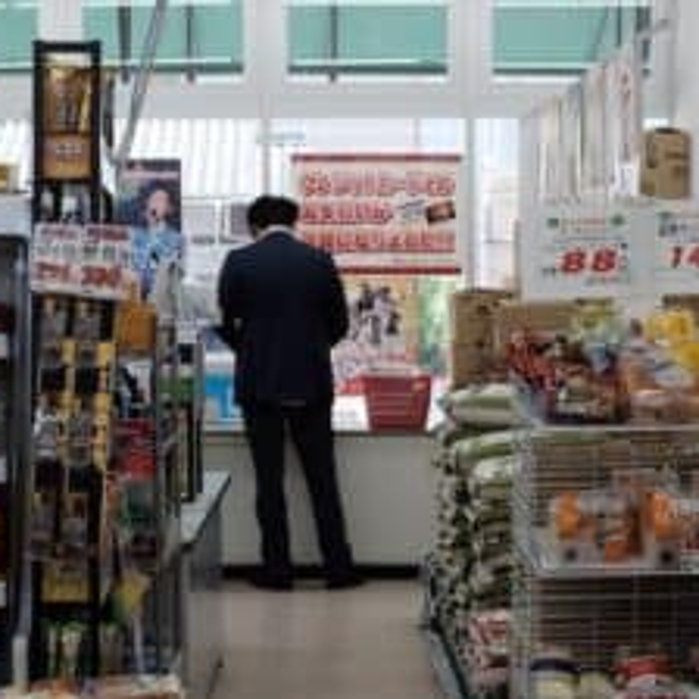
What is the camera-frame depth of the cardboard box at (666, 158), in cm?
761.3
